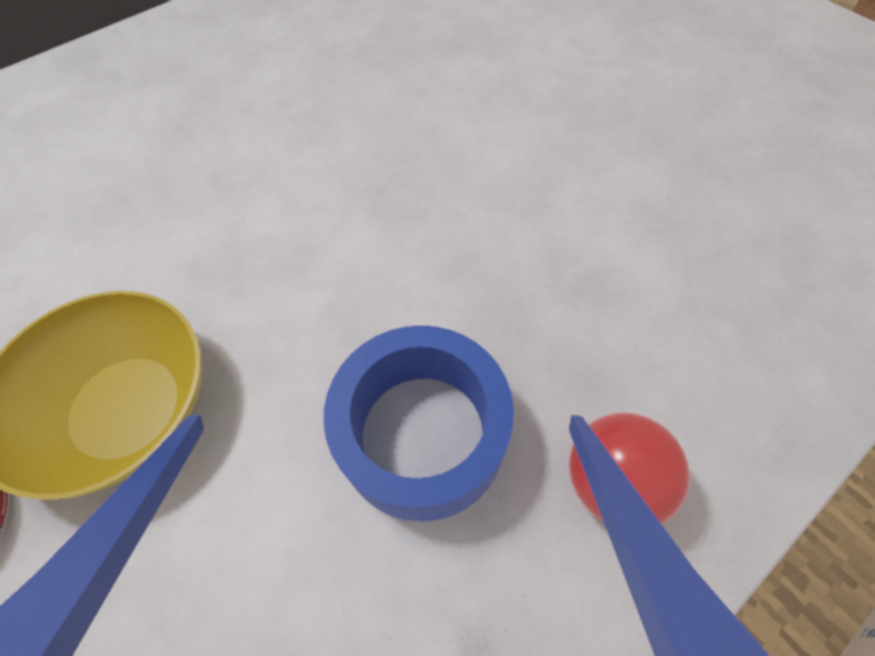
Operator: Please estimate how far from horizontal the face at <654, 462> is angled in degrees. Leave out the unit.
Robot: 10
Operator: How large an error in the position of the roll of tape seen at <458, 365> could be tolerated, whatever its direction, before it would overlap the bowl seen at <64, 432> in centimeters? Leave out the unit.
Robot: 8.0
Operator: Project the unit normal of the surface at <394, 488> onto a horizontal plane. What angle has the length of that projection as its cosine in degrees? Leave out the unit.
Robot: 90
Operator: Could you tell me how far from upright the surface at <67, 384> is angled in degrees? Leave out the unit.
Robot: 49
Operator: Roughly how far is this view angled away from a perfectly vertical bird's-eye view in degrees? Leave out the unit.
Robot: 29
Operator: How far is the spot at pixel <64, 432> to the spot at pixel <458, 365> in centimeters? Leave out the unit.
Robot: 25.6
